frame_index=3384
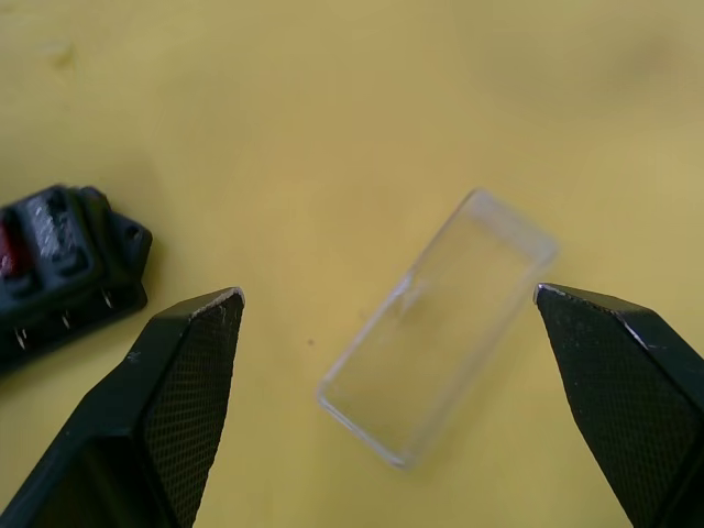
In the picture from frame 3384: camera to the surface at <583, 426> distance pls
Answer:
8.3 cm
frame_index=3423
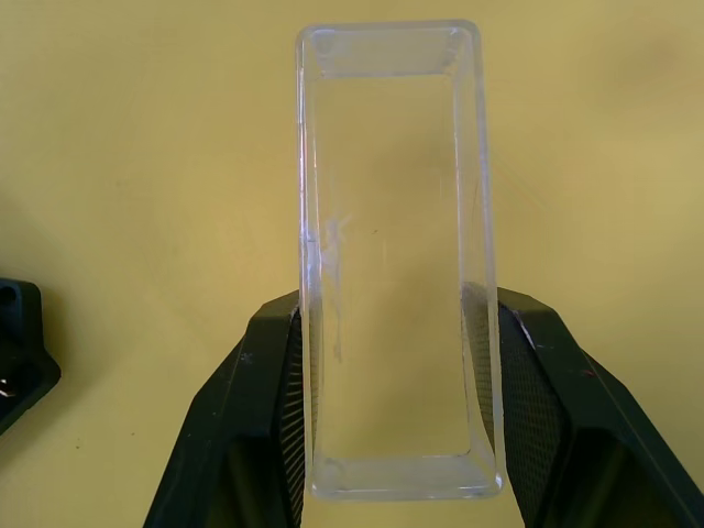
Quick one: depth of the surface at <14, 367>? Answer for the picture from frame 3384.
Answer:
14.4 cm
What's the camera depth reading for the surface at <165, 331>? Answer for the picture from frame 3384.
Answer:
7.0 cm
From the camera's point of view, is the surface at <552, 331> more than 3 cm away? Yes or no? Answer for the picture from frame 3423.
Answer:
Yes
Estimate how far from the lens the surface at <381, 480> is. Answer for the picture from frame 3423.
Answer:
8.6 cm
